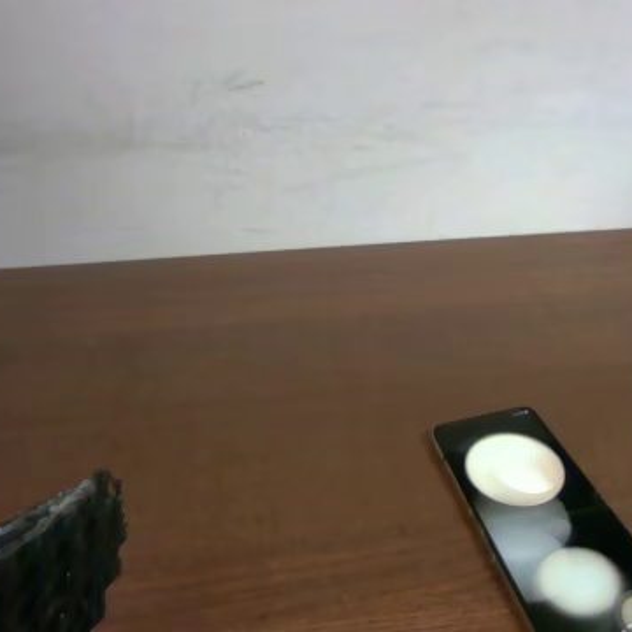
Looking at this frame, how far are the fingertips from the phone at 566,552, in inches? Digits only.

9

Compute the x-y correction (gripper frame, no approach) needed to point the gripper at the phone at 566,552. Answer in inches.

3 to the right, 6 down

